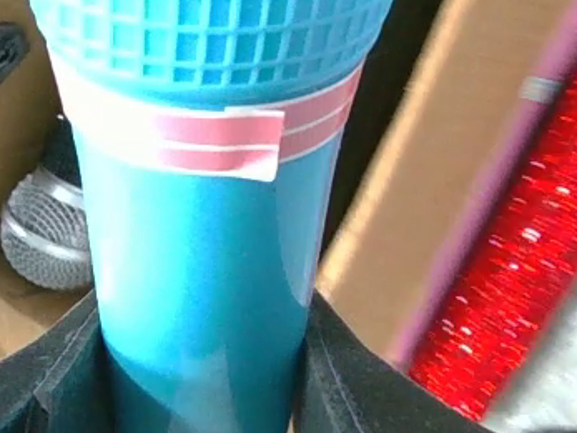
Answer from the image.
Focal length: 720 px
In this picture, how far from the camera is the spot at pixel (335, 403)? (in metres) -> about 0.089 metres
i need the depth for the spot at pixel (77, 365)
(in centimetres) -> about 10.2 centimetres
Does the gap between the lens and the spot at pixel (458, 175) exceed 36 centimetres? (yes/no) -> no
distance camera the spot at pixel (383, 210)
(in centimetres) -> about 23.3 centimetres
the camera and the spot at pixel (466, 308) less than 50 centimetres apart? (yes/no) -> yes
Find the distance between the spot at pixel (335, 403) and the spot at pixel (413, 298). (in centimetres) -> about 20.7 centimetres
